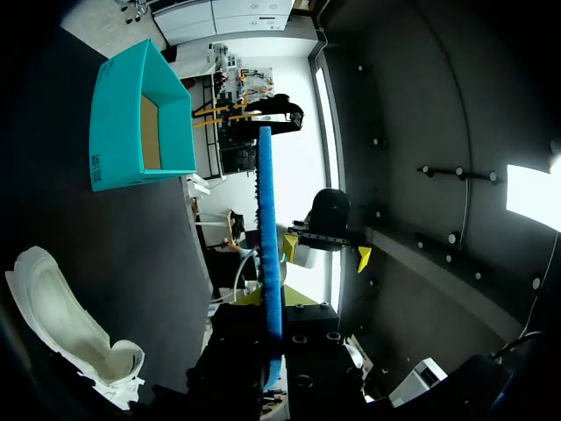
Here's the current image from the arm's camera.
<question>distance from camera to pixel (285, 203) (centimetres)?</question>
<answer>Around 322.9 cm.</answer>
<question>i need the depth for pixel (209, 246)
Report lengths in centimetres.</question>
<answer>294.8 cm or so.</answer>
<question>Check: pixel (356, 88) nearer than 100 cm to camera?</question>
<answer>no</answer>
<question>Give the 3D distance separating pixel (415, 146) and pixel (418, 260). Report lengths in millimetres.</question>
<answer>The distance is about 1532 mm.</answer>
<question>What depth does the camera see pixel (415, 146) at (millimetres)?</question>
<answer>1905 mm.</answer>
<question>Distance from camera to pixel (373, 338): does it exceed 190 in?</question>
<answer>no</answer>
